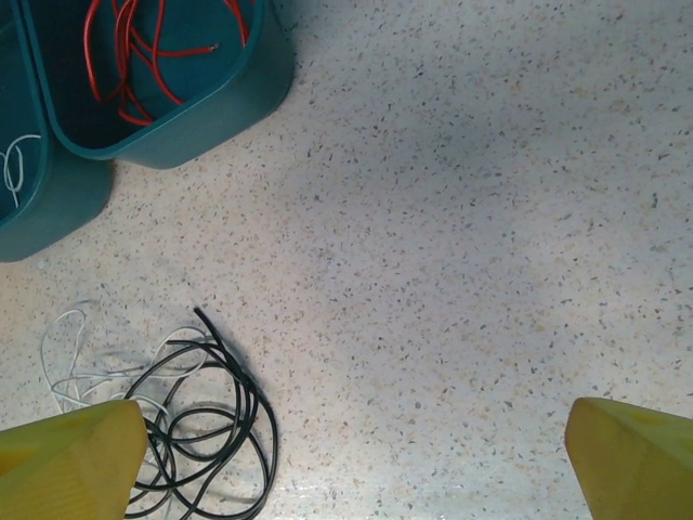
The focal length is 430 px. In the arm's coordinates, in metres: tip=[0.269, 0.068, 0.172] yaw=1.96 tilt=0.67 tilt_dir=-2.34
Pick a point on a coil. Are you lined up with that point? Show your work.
Coil: pixel (206, 433)
Where the gripper would land if lowered straight down: (439, 361)
Error right in the picture ≈ -0.158 m
Error up in the picture ≈ -0.051 m
Picture right, in the arm's axes = (cos(yaw), sin(yaw)) = (cos(1.96), sin(1.96)) = (-0.379, 0.925)
Picture up, in the arm's axes = (-sin(yaw), cos(yaw)) = (-0.925, -0.379)
Move = error right × picture right + error up × picture up = -0.158 × (-0.379, 0.925) + (-0.051) × (-0.925, -0.379) = (0.107, -0.127) m
Goal = tip + move = (0.269, 0.068) + (0.107, -0.127) = (0.376, -0.059) m
Distance to move = √(0.107² + (-0.127)²) = 0.166 m
Lined up (within 0.02 m)? 0.166 ≥ 0.02, so no
